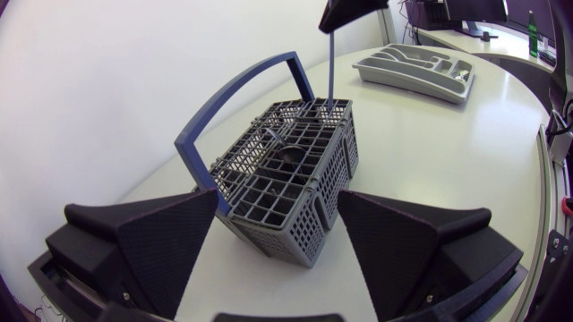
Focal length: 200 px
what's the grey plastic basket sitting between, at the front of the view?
the two black gripper fingers
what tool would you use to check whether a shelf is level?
a spirit level
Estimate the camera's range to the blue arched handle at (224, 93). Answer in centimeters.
~17.9 cm
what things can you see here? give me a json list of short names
["cutlery basket", "cutlery tray", "gripper fingers", "table", "green bottle"]
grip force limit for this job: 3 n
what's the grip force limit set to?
3 n
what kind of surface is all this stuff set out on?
it's on a smooth, pale table next to a white wall.
